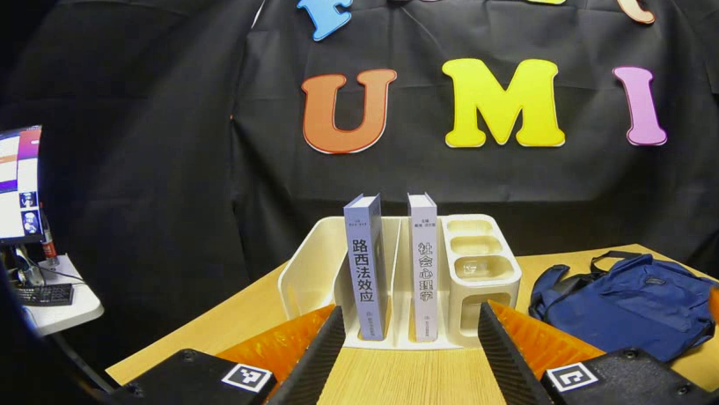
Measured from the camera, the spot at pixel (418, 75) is 72.8 centimeters away.
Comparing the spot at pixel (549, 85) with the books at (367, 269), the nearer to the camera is the books at (367, 269).
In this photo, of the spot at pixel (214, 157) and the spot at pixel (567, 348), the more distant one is the spot at pixel (214, 157).
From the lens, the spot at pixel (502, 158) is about 66.3 centimeters away.
